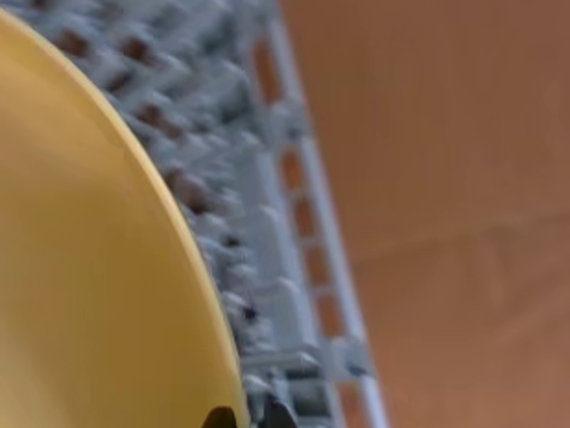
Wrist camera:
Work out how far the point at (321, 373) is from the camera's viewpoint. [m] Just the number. 0.466
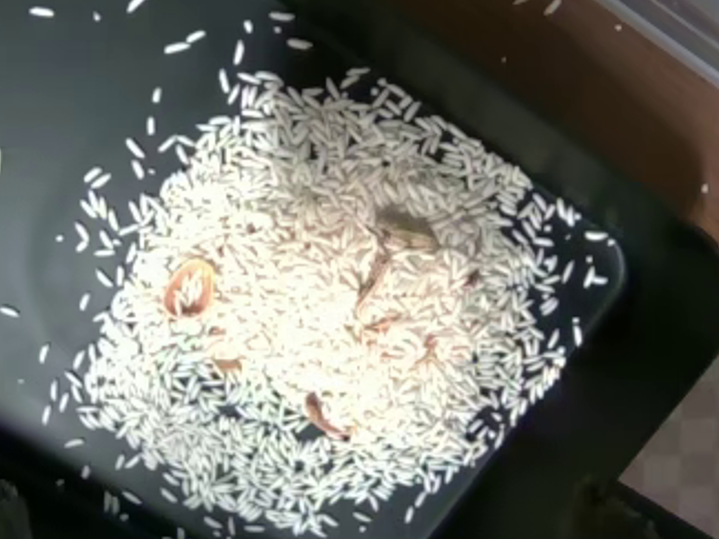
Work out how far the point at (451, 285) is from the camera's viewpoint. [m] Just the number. 0.226
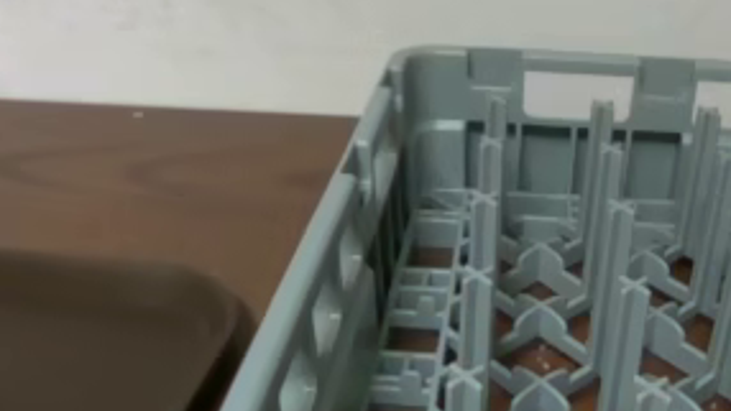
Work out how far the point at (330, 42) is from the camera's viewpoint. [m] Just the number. 0.599
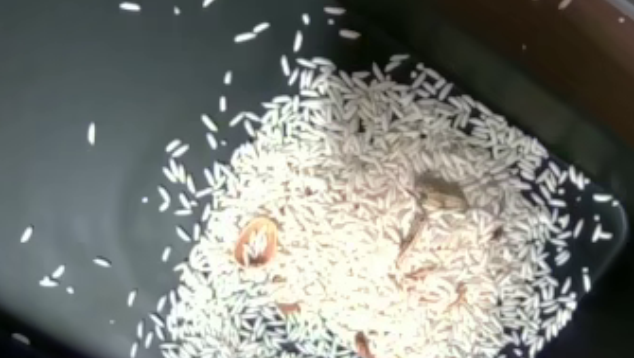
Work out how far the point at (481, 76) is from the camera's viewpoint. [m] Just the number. 0.197
